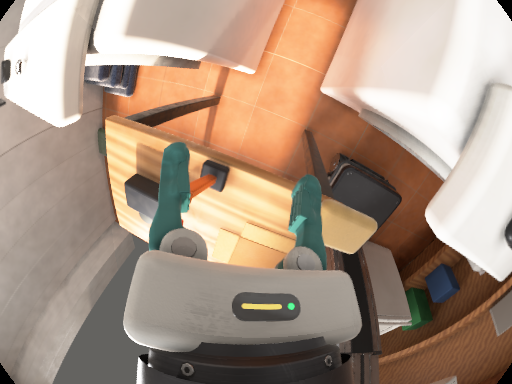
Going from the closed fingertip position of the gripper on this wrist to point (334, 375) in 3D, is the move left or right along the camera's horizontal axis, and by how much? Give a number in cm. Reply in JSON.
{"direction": "right", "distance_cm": 2.5}

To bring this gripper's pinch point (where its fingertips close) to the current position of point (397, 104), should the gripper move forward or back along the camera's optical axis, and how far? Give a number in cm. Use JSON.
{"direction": "forward", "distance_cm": 4.9}

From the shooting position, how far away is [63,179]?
2.901 ft

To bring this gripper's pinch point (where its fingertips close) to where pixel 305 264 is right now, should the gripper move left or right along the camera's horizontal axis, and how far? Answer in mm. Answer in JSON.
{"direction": "right", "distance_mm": 28}

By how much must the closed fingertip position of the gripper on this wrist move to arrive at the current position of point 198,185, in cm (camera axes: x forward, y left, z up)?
(12.2, 7.1, -0.5)

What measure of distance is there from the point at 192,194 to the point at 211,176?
0.365 feet

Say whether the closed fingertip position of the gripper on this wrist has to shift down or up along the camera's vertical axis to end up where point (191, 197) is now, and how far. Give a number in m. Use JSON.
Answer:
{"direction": "down", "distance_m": 0.021}

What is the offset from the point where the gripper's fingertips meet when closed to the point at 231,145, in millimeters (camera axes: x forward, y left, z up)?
(935, 136, 258)

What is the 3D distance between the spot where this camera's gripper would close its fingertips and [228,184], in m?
0.238

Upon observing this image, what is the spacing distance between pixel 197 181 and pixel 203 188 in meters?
0.013

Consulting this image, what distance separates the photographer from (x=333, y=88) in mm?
512

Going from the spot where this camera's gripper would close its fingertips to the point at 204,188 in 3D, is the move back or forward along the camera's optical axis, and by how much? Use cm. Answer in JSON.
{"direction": "forward", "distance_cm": 14.5}

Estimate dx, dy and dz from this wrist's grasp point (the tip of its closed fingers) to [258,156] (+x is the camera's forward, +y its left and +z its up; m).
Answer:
(0.941, -0.022, 0.192)

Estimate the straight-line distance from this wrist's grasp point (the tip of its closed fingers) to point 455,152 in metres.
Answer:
0.247

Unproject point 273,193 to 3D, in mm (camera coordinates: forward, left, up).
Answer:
(347, -33, -3)

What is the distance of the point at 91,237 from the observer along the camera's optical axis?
54.52 inches

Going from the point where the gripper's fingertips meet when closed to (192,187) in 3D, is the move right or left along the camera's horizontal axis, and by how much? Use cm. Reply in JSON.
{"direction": "left", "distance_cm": 7.4}

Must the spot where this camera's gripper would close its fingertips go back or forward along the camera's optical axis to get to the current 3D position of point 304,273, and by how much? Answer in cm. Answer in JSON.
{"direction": "back", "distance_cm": 6.8}

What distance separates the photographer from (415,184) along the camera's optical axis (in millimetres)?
921
